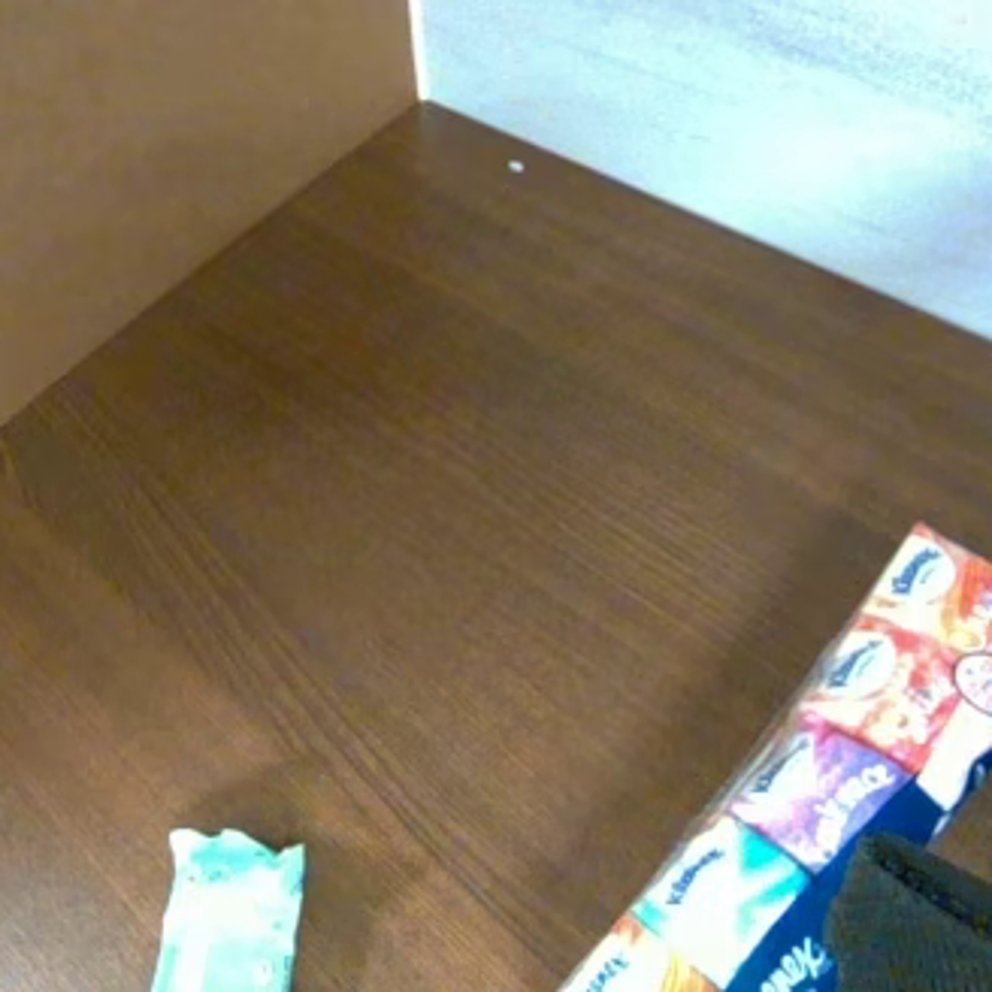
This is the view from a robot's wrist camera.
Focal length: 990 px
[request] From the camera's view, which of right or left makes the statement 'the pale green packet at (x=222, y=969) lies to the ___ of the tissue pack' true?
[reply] left
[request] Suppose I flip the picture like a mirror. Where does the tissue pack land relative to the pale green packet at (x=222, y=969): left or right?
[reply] left
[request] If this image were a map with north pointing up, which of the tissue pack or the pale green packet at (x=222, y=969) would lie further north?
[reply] the tissue pack
